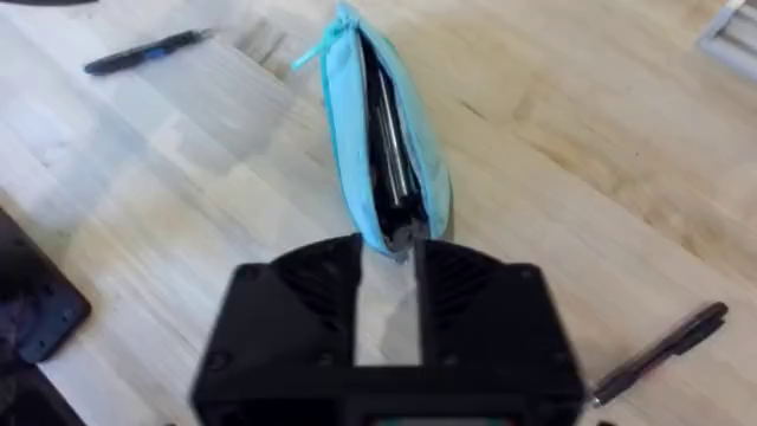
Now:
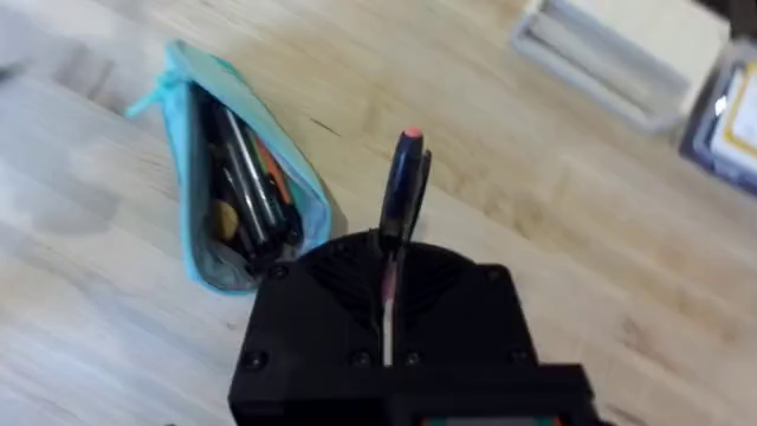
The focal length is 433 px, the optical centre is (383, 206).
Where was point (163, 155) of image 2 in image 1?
[313, 119]
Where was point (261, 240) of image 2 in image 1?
[395, 206]
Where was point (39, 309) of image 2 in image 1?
[182, 242]
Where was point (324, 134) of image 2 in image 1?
[471, 116]
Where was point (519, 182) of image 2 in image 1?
[693, 193]
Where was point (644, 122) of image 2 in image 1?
out of view
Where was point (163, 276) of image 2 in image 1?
[293, 231]
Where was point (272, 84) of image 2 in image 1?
[425, 63]
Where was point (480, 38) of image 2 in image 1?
[657, 34]
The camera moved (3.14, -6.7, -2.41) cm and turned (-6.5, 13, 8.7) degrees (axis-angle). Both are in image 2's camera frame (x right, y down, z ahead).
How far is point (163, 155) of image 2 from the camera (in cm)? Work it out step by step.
Match in image 1: (313, 119)
Lens distortion: small
With the camera's turn undone = (313, 119) rotated by (6.5, -13, -8.7) degrees = (185, 79)
Disparity in y = 79 - 155 = -76 px
Pixels from centre = 79 - 206 = -127 px
Depth = (focal length × move down - pixels from centre × move ahead) / disparity = (433 × (-6.7) - (-127) × (-2.41)) / (-76) = (-2901.1 - 306.07) / (-76) = -3207.17 / (-76) = 42.2 cm
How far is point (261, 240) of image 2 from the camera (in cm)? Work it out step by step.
Match in image 1: (395, 206)
Lens distortion: small
With the camera's turn undone = (395, 206) rotated by (6.5, -13, -8.7) degrees = (292, 162)
Disparity in y = 162 - 240 = -78 px
Pixels from centre = 162 - 206 = -44 px
Depth = (focal length × move down - pixels from centre × move ahead) / disparity = (433 × (-6.7) - (-44) × (-2.41)) / (-78) = (-2901.1 - 106.04) / (-78) = -3007.14 / (-78) = 38.6 cm
